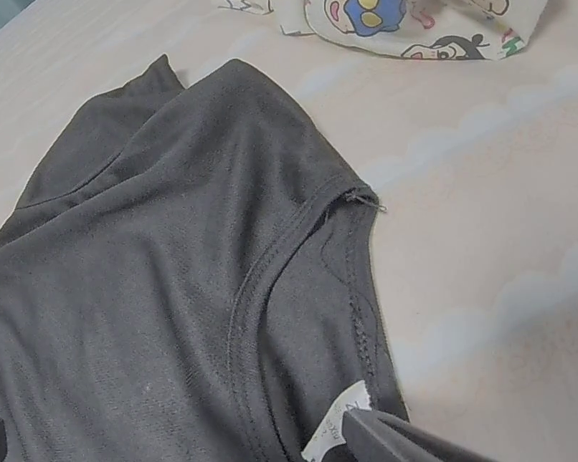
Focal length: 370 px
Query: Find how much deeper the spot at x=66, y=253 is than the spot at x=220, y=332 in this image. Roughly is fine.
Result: About 5 cm
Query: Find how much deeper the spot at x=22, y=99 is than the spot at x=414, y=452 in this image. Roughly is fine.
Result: About 31 cm
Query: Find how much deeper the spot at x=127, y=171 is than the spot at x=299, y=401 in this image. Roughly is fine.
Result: About 9 cm
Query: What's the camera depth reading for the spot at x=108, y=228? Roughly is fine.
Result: About 20 cm
